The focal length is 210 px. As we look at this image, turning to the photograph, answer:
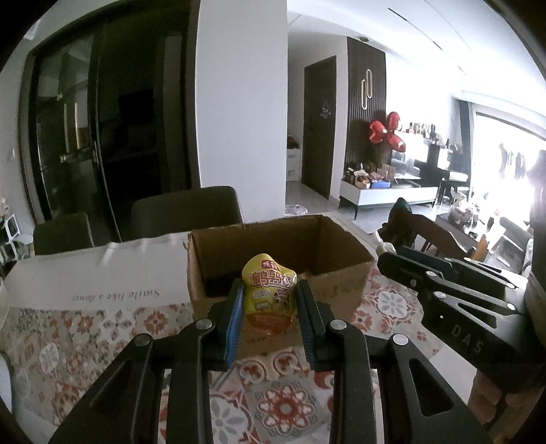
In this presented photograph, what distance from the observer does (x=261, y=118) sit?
1219 mm

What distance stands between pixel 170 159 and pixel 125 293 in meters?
1.205

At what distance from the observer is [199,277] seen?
1.018ft

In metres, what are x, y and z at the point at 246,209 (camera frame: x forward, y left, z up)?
(1.498, 0.175, 0.163)

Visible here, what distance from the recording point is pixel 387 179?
236.4 cm

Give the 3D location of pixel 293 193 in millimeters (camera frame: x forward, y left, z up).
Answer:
(3188, -350, 603)

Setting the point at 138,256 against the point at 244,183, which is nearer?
the point at 138,256

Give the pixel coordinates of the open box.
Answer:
(342, 283)

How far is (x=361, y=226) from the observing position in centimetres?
221.0

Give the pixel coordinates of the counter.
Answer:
(86,327)

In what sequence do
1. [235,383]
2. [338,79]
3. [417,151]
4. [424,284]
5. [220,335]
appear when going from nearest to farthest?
[220,335] < [424,284] < [235,383] < [338,79] < [417,151]

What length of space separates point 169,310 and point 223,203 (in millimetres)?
403

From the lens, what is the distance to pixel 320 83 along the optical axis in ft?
8.214

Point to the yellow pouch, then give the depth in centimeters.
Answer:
(271, 294), 11.1 centimeters

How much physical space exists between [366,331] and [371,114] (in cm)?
275.4

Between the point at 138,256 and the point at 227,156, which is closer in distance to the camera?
the point at 138,256

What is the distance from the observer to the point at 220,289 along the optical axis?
362 millimetres

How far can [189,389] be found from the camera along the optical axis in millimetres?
45

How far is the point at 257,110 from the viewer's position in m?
1.182

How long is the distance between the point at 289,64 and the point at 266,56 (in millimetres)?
2782
